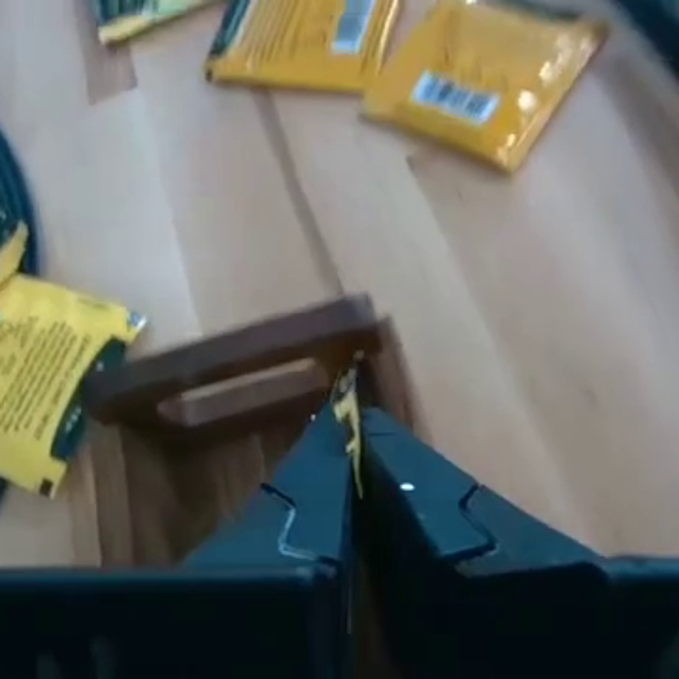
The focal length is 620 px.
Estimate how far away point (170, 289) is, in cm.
21.9
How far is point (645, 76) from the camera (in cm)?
21.5
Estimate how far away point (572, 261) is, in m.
0.194
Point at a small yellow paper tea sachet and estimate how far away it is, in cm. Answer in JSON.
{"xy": [485, 66], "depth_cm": 22.3}
